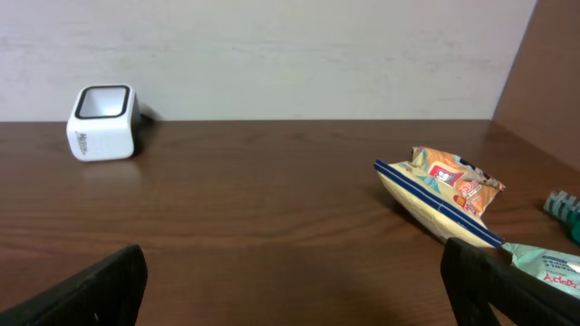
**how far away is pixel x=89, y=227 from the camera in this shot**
337mm

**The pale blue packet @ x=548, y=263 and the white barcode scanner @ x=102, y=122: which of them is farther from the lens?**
the white barcode scanner

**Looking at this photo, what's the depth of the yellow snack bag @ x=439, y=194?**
319mm

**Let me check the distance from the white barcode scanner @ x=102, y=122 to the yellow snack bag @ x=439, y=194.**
468mm

